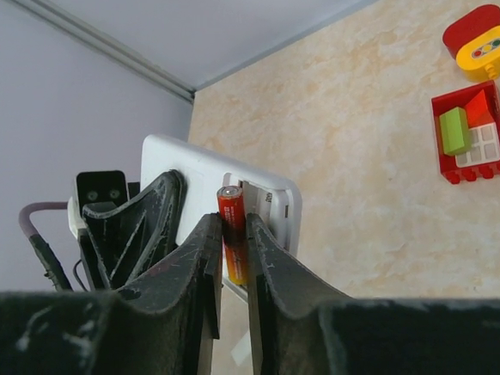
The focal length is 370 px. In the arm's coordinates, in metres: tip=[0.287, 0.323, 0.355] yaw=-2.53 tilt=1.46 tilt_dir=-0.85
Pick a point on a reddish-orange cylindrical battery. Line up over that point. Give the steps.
Reddish-orange cylindrical battery: at (231, 207)
Where the gripper would land: (480, 321)
Error right in the picture ≈ 0.009 m, ignoring height (the point only appears left of the landing spot because of the viewpoint)
Error up in the picture ≈ 0.000 m
Picture right, in the arm's axes = (cos(yaw), sin(yaw)) = (cos(-2.53), sin(-2.53)) = (-0.819, -0.574)
Picture up, in the arm's axes = (-sin(yaw), cos(yaw)) = (0.574, -0.819)
Move = error right × picture right + error up × picture up = 0.009 × (-0.819, -0.574) + 0.000 × (0.574, -0.819) = (-0.007, -0.005) m
Goal = tip + move = (0.287, 0.323) + (-0.007, -0.005) = (0.280, 0.318) m
Distance to move = √((-0.007)² + (-0.005)²) = 0.009 m
Already lined up (within 0.02 m)? 0.009 < 0.02, so yes
